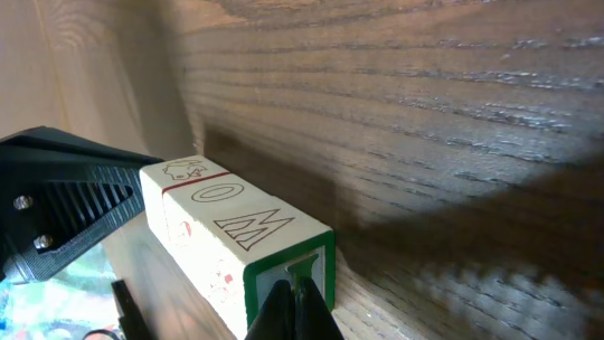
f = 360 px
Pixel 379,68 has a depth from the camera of 7.9 cm.
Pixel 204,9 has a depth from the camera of 13.9 cm.
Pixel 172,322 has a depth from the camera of 34.2 cm.
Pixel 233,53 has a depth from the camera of 12.8 cm.
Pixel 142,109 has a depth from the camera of 24.6 cm.
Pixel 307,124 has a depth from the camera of 10.3 cm.
